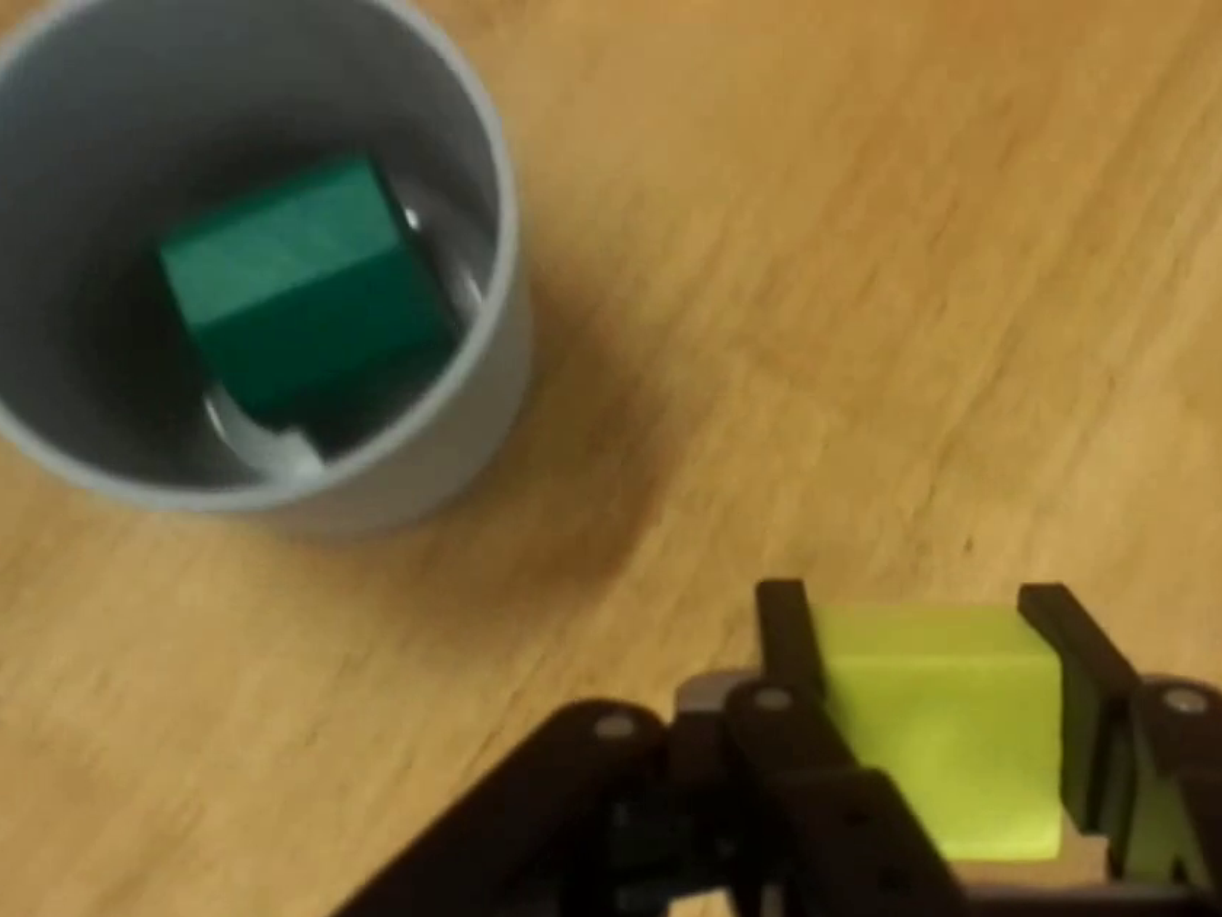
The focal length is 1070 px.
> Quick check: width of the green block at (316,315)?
Roughly 0.040 m.
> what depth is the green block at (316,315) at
It's about 0.179 m away.
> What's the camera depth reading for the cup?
I'd say 0.177 m.
